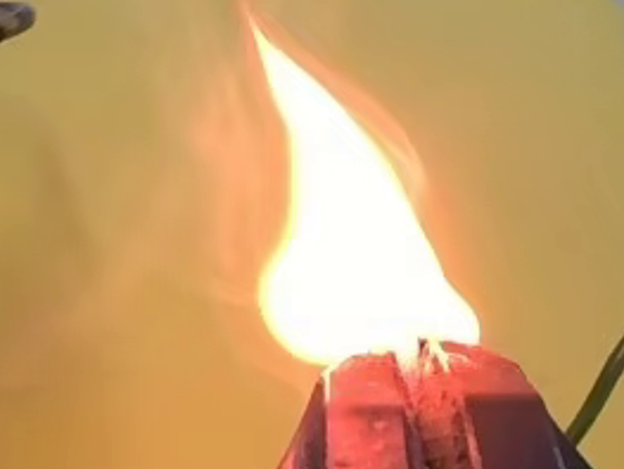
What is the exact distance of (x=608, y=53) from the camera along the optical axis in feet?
1.560

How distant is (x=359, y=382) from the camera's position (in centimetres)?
8.1

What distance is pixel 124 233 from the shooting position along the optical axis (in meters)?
0.305

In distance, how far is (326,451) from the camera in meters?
0.073

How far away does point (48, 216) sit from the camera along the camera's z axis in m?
0.302
